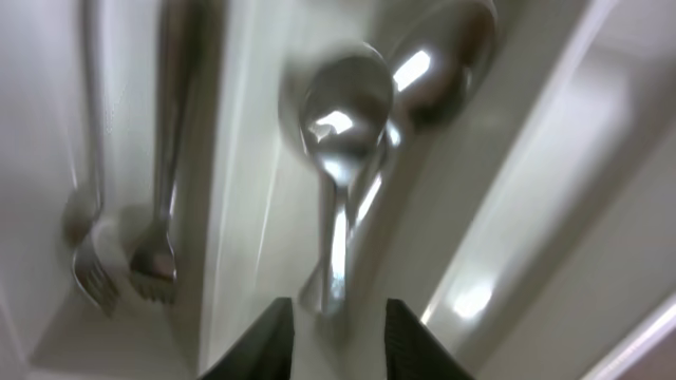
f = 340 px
jaw tips to the thin metal utensil at column 153, row 273 forward along the approach axis: 96 mm.
the thin metal utensil at column 153, row 273 lateral side vs the fingertips: Left.
the spoon at column 345, row 106 lateral offset from jaws: 5 mm to the right.
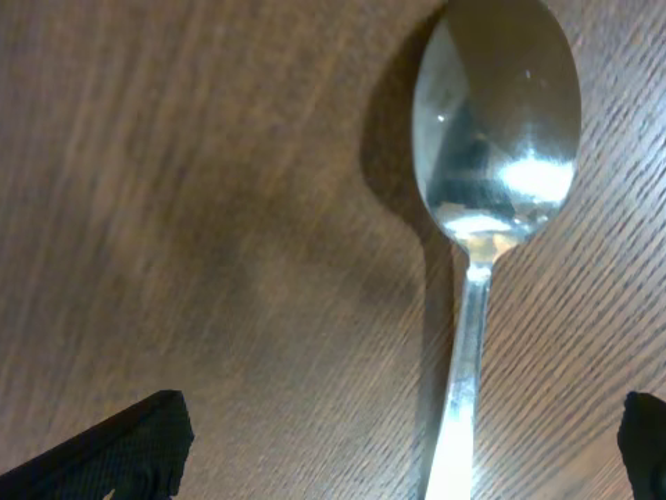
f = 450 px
jaw tips to the spoon forward along the approach axis: 42 mm.
the spoon lateral side vs the fingertips: Right.
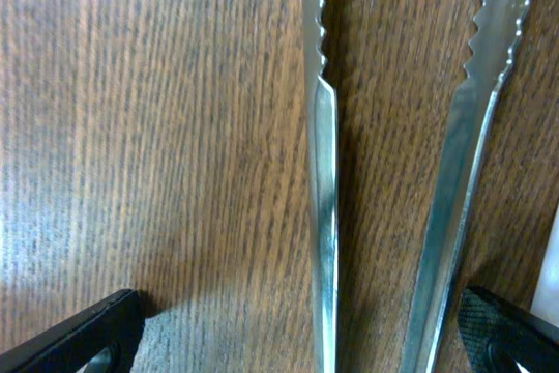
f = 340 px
jaw tips to the thin metal utensil at column 496, row 39 forward along the approach axis: 12 mm.
the thin metal utensil at column 496, row 39 lateral side vs the fingertips: Right.
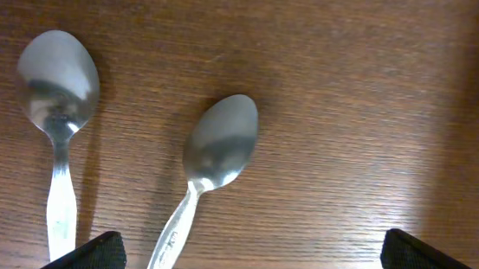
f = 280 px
jaw tips to the spoon at column 57, row 71 forward along the approach axis: 39 mm.
the spoon at column 57, row 71 lateral side vs the fingertips: Left.
